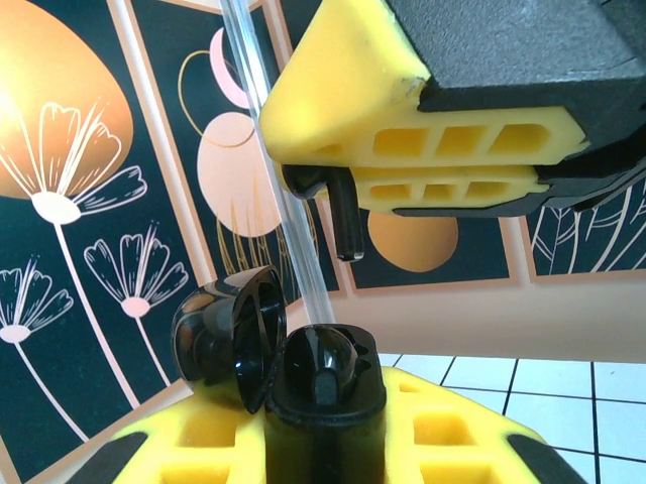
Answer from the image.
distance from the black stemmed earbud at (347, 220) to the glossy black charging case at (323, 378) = 3.4 centimeters
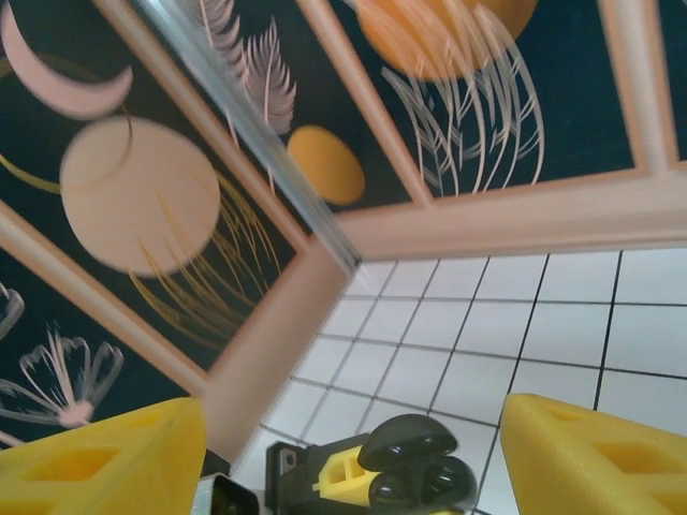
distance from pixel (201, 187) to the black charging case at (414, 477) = 68.1 centimeters
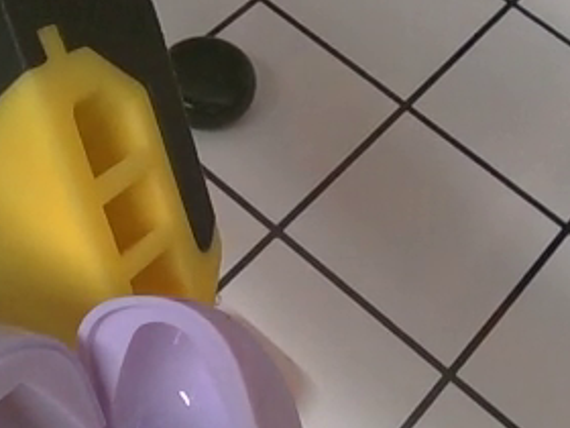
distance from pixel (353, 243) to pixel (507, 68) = 14.0 centimeters
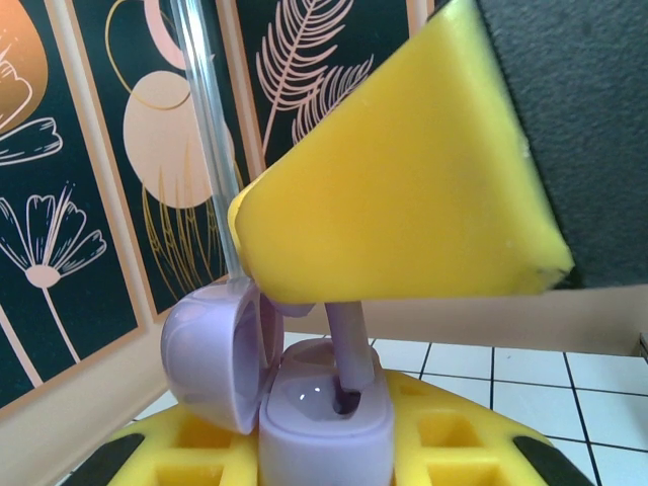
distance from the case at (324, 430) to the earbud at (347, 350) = 1.5 centimeters
